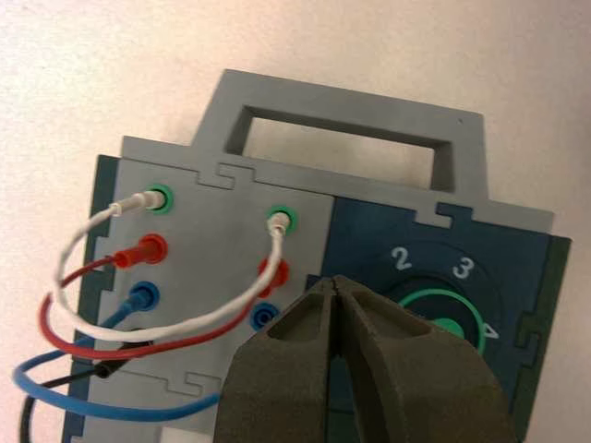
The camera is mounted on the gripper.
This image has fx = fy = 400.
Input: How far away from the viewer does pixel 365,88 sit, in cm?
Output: Approximately 26.0 centimetres
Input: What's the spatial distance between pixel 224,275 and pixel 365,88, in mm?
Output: Approximately 156 millimetres
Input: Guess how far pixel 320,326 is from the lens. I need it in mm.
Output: Approximately 95 millimetres
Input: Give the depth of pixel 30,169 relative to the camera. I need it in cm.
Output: Approximately 28.0 centimetres
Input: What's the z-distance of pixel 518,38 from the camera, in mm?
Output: Approximately 251 millimetres
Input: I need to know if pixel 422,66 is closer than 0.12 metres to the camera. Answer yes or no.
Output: No
